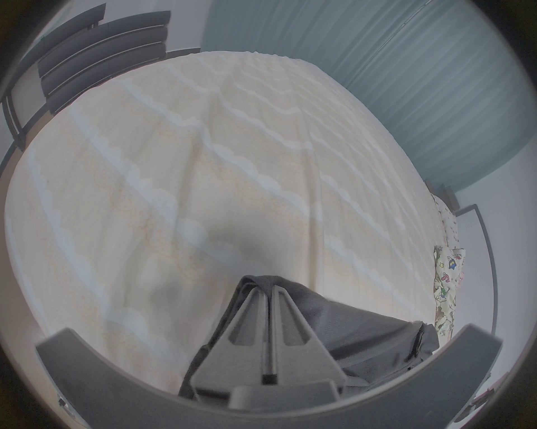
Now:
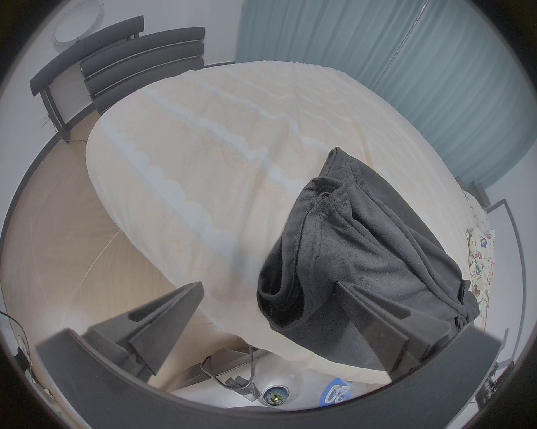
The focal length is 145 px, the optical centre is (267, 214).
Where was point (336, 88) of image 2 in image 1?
[296, 88]
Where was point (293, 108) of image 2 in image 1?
[193, 148]
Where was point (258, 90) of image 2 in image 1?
[151, 116]
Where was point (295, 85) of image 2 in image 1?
[227, 90]
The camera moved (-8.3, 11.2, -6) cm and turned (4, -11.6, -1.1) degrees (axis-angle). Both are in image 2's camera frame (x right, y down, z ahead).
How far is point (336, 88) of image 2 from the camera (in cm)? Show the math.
In image 1: (296, 88)
Lens distortion: too large to triangulate
Depth by eye ≈ 34.3 cm
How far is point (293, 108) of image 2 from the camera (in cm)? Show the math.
In image 1: (193, 148)
Lens distortion: too large to triangulate
Depth by eye ≈ 19.6 cm
